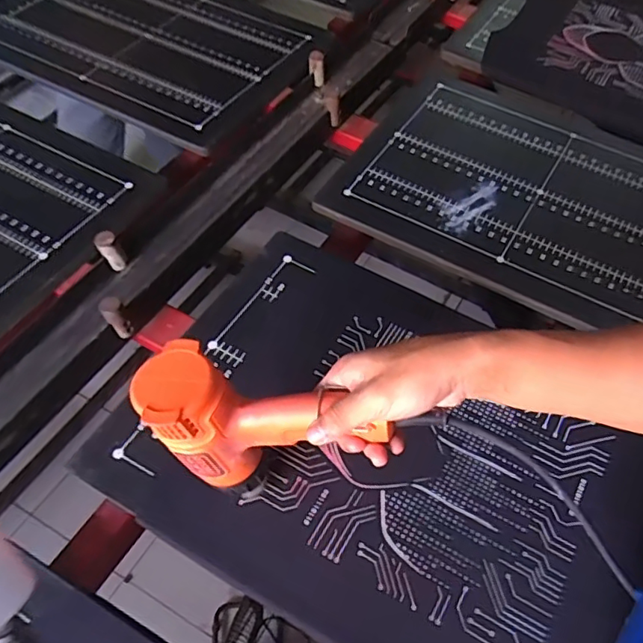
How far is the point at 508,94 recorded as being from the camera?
40.23 inches

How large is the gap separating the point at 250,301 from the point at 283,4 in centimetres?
78.1

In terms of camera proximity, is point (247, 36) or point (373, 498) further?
point (247, 36)

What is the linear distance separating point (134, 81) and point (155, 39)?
5.75 inches

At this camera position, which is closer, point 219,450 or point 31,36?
point 219,450

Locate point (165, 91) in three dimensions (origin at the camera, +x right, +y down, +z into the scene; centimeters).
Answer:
(-26.5, -40.0, 101.6)

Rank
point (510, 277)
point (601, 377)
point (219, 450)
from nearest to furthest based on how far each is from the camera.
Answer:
1. point (601, 377)
2. point (219, 450)
3. point (510, 277)

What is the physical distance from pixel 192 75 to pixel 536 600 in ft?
3.313

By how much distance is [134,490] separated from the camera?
0.586 metres

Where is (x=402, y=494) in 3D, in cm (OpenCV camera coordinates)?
(8.9, 18.7, 56.8)

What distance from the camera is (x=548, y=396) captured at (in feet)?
1.279

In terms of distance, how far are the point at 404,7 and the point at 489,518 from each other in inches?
42.51

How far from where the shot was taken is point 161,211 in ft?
2.851

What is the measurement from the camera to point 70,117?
6.294ft

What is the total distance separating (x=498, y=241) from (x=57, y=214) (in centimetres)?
63.7

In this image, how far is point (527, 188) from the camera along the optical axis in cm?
83.9

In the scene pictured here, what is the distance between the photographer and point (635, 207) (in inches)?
31.73

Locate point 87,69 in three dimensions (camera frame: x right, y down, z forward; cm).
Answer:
(-41.2, -45.1, 106.3)

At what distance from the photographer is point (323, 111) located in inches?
35.63

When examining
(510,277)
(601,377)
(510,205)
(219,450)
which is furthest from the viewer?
(510,205)

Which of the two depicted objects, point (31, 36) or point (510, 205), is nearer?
point (510, 205)

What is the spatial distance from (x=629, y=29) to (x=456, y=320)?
34.68 inches

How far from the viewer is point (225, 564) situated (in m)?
0.539
